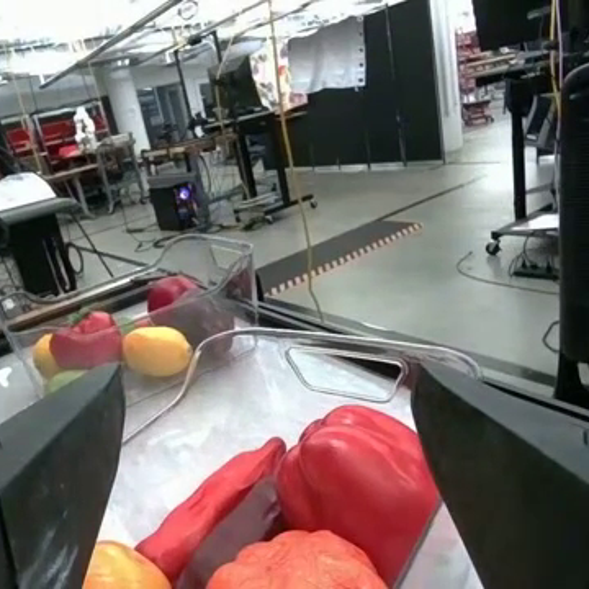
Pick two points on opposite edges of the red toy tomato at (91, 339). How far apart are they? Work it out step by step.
True span ≈ 6.5 cm
Endpoints: (51, 349), (118, 333)
Span in the image = √((118 - 51)² + (349 - 333)²) = 69 px
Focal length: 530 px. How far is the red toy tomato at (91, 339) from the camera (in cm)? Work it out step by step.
Distance from the camera = focal length × true span / span in the image = 530 × 6.5 / 69 = 49.9 cm
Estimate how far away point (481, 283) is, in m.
2.588
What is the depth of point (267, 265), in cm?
356.9
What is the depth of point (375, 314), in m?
2.536
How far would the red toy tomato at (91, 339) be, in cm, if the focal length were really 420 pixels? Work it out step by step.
Distance from the camera = focal length × true span / span in the image = 420 × 6.5 / 69 = 39.6 cm
